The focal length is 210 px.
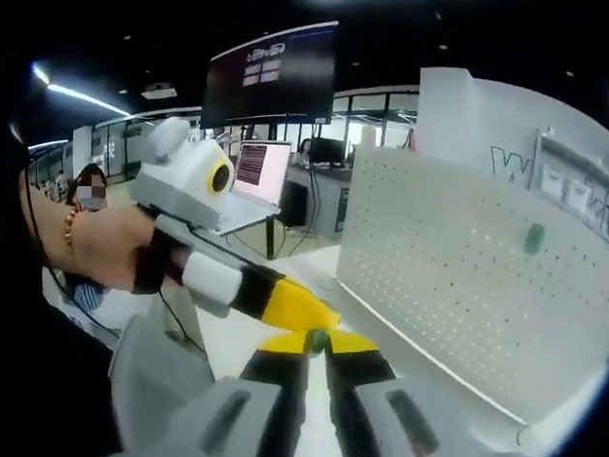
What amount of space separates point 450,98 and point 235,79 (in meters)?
2.659

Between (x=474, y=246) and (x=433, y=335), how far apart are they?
7.85 inches

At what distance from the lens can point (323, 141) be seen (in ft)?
9.222

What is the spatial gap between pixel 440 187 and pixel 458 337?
27.5 centimetres

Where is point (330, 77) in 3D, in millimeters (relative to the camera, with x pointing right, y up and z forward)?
(64, 404, 439)

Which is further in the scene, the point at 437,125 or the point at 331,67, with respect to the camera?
the point at 437,125

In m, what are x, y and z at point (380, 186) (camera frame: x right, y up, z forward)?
(0.153, 0.086, 0.391)

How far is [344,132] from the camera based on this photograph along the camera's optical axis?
434.9 centimetres

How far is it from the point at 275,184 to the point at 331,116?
0.313 meters

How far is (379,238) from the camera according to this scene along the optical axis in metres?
0.414

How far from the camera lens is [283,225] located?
284.9cm

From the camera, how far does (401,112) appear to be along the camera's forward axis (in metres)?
3.063

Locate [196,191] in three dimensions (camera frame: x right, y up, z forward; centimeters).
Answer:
(-7.5, 2.6, 12.7)

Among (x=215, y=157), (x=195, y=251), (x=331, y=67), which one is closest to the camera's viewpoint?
(x=195, y=251)

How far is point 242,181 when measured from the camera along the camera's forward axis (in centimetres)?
84.2

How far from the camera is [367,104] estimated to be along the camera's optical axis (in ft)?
11.999

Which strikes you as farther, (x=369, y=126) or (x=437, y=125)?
(x=369, y=126)

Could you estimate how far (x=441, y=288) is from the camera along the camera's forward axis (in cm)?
29.4

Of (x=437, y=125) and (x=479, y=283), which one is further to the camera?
(x=437, y=125)

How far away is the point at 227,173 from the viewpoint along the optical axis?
15.3 centimetres

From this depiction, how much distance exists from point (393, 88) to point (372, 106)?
68.1 cm

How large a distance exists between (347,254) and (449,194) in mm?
301

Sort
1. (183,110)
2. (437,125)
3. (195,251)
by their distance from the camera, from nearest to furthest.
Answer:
(195,251)
(437,125)
(183,110)
